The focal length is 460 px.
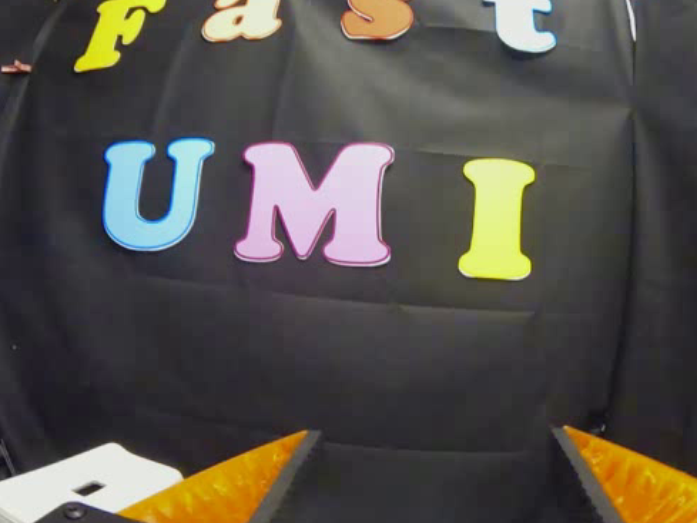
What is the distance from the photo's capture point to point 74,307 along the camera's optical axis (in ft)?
3.77

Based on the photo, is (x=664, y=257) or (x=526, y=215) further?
(x=526, y=215)

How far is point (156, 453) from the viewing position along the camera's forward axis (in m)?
1.11

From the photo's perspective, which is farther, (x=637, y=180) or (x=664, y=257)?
(x=637, y=180)

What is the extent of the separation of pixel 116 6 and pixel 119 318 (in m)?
1.19

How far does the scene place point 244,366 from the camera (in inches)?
42.26

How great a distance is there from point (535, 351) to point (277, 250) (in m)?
0.66

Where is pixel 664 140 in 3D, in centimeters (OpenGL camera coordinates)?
(70.1, 31.0, -81.9)

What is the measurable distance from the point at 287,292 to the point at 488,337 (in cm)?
47.4

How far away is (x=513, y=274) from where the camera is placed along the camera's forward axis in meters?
0.99

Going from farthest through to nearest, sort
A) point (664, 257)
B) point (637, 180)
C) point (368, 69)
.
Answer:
point (368, 69), point (637, 180), point (664, 257)

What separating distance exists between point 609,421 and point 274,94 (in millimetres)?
1271

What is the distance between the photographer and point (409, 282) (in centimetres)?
102.7

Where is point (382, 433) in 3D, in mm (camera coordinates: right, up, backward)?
(63, -472, -1024)

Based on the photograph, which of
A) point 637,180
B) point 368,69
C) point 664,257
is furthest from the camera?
point 368,69

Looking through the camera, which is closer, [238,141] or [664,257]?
[664,257]

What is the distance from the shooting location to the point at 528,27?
3.332ft

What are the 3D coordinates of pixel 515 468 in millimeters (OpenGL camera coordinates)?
(382, -603, -981)

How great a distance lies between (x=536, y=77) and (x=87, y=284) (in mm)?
1371

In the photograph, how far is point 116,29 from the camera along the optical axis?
3.940ft

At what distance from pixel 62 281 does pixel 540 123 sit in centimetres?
141.2

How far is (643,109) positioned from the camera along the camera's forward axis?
89.6 centimetres

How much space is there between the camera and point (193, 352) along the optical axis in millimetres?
1094
